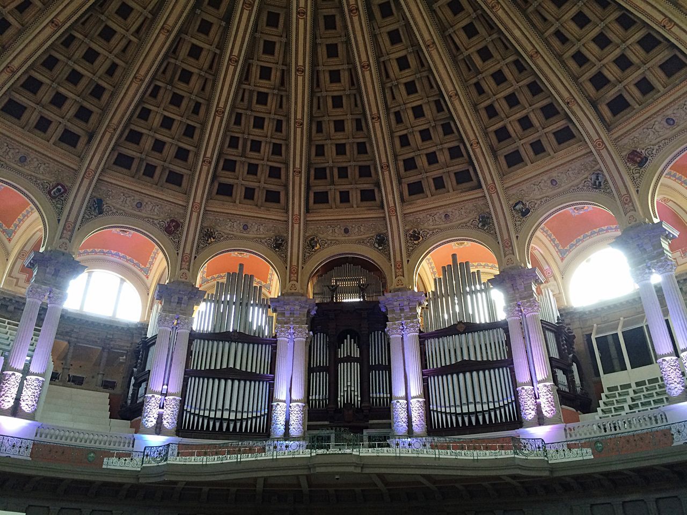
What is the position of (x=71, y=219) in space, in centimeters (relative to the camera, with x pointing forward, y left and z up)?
(3022, 1376, 194)

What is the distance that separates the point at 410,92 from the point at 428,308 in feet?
40.2

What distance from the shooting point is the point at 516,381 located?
27.9 meters

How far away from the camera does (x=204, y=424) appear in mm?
28578

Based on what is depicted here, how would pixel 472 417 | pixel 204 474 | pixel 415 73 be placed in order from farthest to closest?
1. pixel 415 73
2. pixel 472 417
3. pixel 204 474

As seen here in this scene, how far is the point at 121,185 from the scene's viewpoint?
32500mm

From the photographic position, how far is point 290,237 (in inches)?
1347

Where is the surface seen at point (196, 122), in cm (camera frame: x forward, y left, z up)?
(3400, 834, 770)

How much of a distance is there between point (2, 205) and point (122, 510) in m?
19.7

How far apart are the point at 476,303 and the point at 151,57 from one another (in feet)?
69.6

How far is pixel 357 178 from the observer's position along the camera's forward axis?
35.4m

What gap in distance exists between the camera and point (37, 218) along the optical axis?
112ft

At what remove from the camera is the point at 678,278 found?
30750 millimetres

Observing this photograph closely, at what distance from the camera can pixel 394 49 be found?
108 feet

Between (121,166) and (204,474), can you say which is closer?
(204,474)

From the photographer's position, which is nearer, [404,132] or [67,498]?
[67,498]

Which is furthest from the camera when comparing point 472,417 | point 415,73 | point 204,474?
point 415,73

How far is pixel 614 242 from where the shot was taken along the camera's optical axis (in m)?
27.8

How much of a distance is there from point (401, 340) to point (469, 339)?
136 inches

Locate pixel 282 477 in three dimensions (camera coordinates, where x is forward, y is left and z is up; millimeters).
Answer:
(23359, 2378, -8602)

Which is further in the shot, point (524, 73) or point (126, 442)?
point (524, 73)

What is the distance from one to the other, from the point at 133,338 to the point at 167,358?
6.79 m

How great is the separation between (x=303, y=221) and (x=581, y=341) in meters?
17.0
